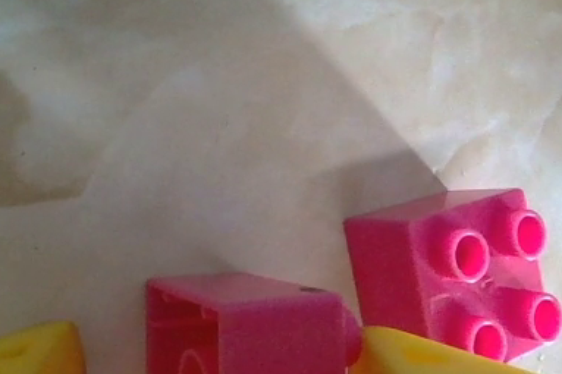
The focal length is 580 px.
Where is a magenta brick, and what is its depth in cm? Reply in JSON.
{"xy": [445, 263], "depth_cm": 10.1}
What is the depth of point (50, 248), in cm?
9.6
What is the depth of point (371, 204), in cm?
12.3
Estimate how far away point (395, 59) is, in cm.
13.0
